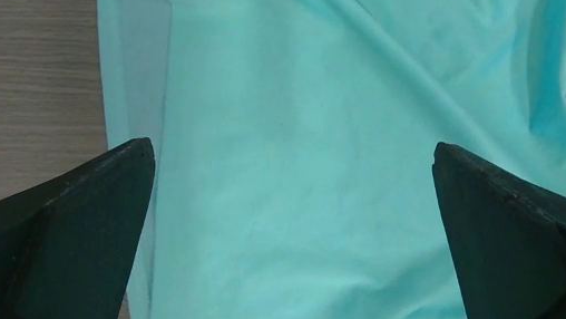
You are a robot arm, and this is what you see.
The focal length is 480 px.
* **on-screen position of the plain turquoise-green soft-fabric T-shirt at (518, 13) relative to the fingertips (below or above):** Above.
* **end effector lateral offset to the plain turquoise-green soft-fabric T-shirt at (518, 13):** Right: 16.9 centimetres.
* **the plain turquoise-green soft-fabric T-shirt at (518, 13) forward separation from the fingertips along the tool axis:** 19.6 centimetres.
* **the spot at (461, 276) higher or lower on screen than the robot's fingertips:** Lower.
